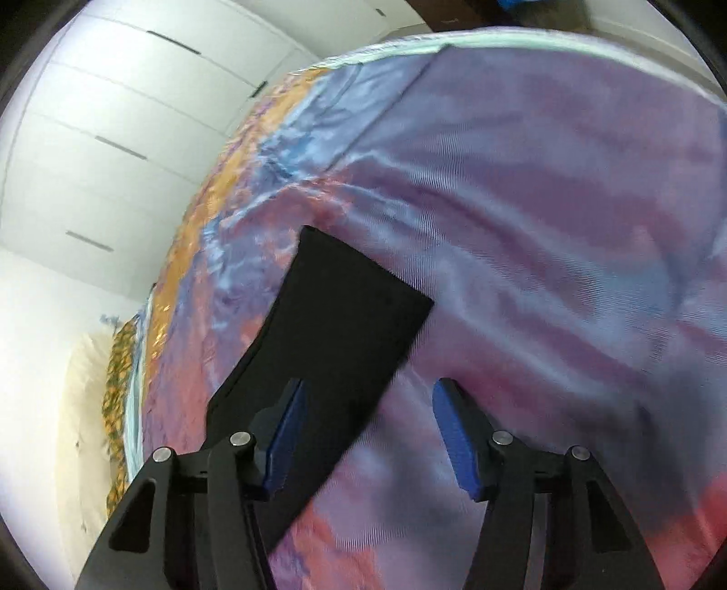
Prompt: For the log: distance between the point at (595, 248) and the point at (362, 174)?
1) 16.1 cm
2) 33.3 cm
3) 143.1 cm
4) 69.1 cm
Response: 1

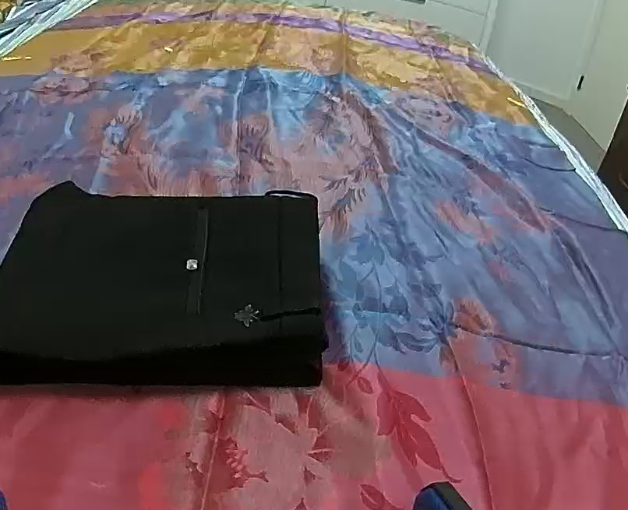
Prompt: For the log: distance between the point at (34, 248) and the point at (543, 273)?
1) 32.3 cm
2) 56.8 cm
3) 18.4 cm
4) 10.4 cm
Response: 2

